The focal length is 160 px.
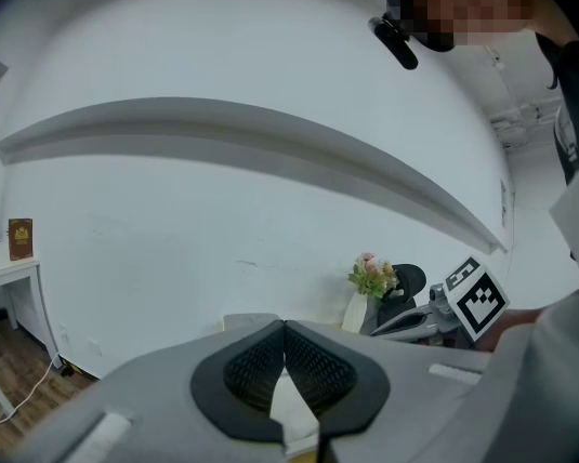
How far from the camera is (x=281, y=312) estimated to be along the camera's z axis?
651 millimetres

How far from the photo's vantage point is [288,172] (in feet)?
2.18

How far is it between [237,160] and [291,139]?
242mm

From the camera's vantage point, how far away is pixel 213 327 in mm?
577

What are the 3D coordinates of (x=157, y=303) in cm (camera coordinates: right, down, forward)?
(-54.8, 29.3, 52.4)

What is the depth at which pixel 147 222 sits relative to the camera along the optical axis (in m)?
0.53

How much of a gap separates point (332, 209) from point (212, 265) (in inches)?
21.88

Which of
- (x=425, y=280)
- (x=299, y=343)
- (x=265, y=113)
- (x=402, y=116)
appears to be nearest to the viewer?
(x=299, y=343)

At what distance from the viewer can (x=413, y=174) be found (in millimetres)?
676

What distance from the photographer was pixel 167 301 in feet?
1.75

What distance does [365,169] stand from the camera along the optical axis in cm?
76.1

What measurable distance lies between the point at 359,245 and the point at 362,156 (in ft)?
1.33

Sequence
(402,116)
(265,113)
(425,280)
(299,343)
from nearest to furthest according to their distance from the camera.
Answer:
1. (299,343)
2. (265,113)
3. (402,116)
4. (425,280)

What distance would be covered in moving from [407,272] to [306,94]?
3.000 ft

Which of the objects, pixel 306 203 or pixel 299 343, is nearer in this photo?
pixel 299 343

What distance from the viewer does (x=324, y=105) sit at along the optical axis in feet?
1.69

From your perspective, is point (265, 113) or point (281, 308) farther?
point (281, 308)

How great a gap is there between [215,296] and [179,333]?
255 millimetres

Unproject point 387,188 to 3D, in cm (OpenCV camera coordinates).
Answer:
(52.7, -23.4, 79.8)

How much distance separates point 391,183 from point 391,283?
54.5 cm

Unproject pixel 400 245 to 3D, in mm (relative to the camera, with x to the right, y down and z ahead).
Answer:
(627, 69, 820)

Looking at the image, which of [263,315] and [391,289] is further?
[391,289]

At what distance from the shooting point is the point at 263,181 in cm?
64.0
